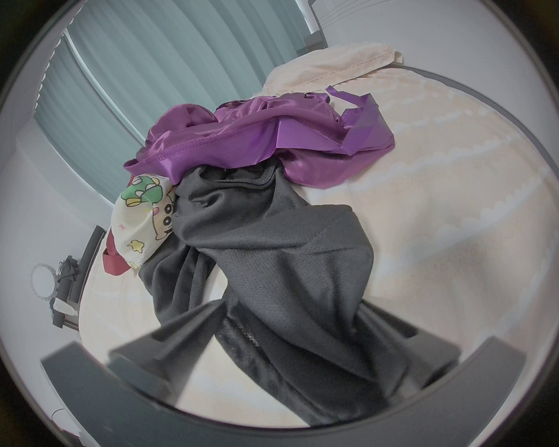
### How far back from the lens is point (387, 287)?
7.6 centimeters.

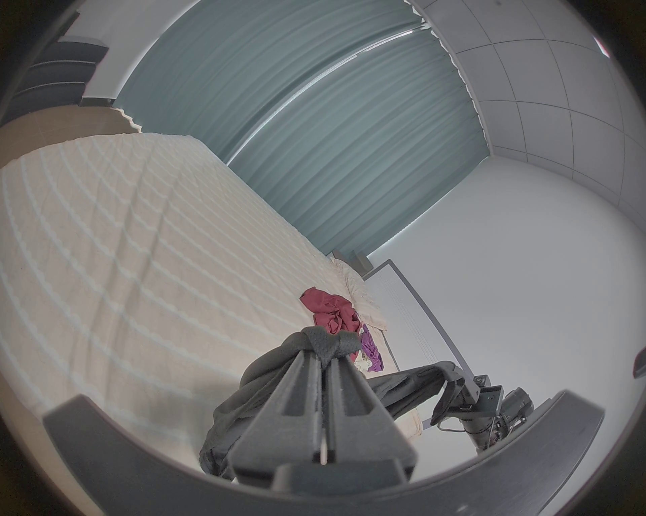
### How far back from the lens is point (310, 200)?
164.3 centimeters.

